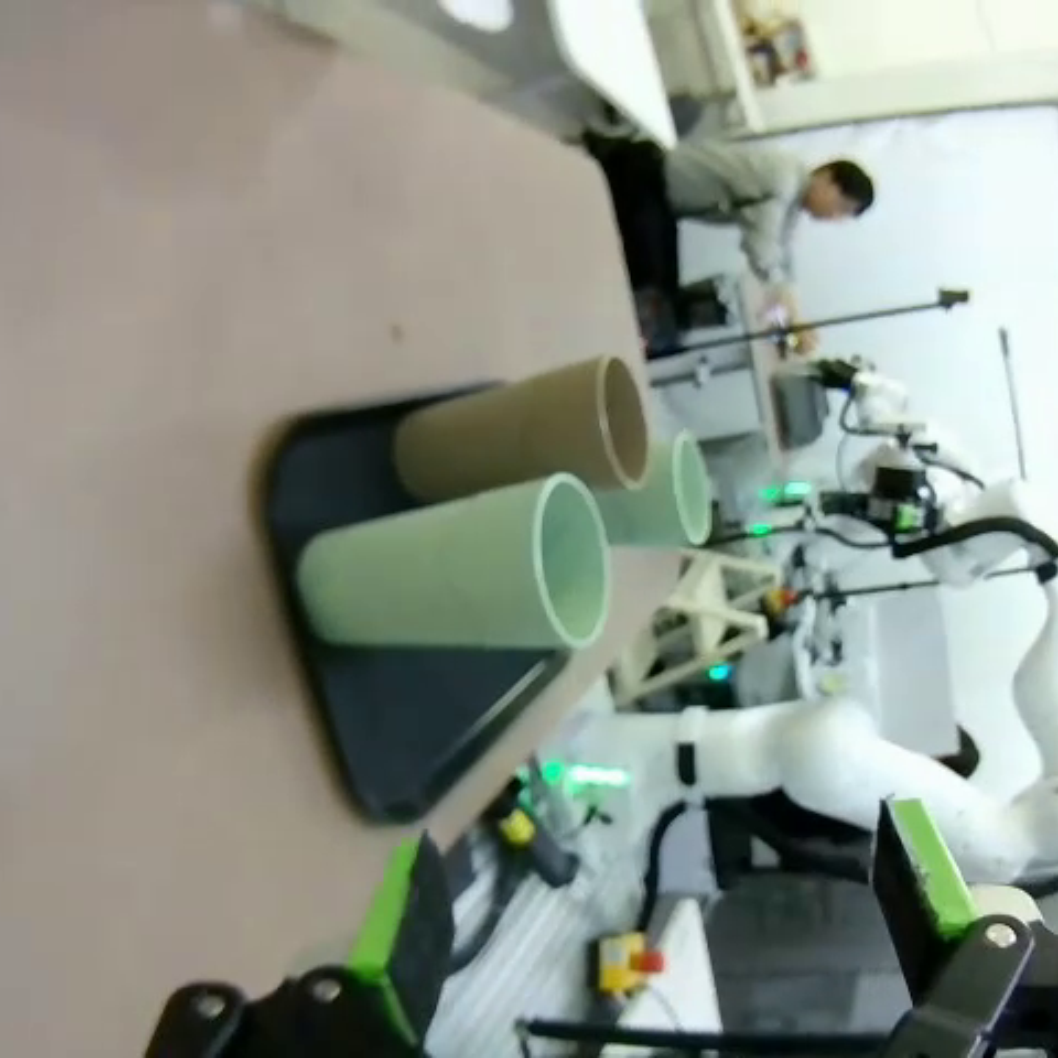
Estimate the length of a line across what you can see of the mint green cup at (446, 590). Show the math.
True size ~ 15.3 cm
Edge pixels: (311, 624), (606, 551)
Size in the image = sqrt((606 - 311)**2 + (624 - 551)**2) = 304 px
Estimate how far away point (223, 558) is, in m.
0.362
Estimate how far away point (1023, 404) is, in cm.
322.2
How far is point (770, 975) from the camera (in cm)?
315.6
